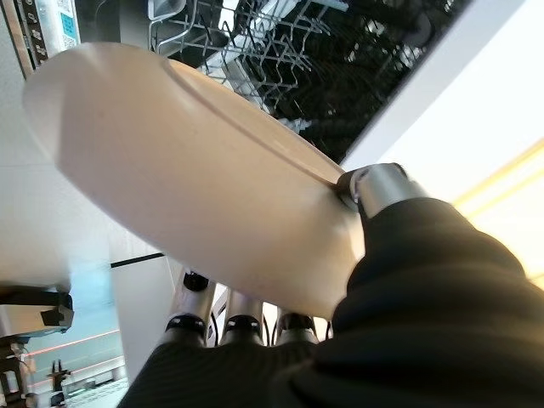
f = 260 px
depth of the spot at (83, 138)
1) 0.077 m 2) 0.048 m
1) 0.077 m
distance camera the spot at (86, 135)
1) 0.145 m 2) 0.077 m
2) 0.077 m
